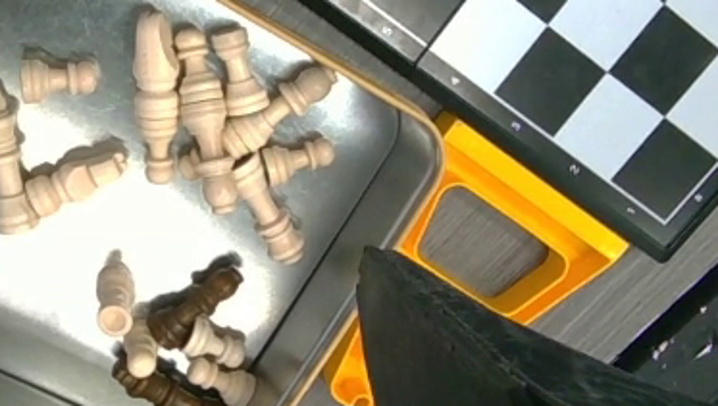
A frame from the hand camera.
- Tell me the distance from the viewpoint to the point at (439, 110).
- 34.1 cm.
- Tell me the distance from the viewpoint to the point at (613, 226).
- 36.7 cm.
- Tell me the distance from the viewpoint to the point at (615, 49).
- 33.9 cm.
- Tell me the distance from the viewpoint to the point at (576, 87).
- 34.1 cm.
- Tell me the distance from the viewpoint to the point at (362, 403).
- 37.1 cm.
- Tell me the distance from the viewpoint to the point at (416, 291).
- 12.1 cm.
